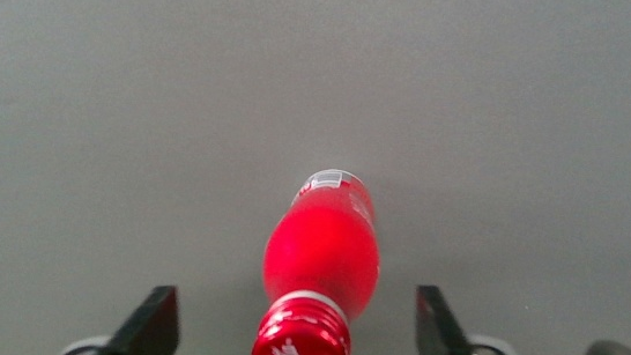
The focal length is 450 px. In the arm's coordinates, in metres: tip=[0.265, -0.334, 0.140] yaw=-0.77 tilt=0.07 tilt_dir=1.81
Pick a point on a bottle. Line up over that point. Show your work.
Bottle: pixel (320, 259)
Where the gripper would land: (291, 296)
Gap right in the image ≈ 0.011 m
Gap up in the image ≈ 0.013 m
Image right, in the arm's axes = (cos(yaw), sin(yaw)) = (cos(-0.77), sin(-0.77)) = (0.718, -0.696)
Image up, in the arm's axes = (-sin(yaw), cos(yaw)) = (0.696, 0.718)
Move = gap right · image right + gap up · image up = 0.011 · (0.718, -0.696) + 0.013 · (0.696, 0.718) = (0.017, 0.002) m
Target = tip + move = (0.265, -0.334) + (0.017, 0.002) = (0.282, -0.332) m
Distance to move = √(0.017² + 0.002²) = 0.017 m
Lined up before the move (within 0.02 m)? 0.017 < 0.02, so yes
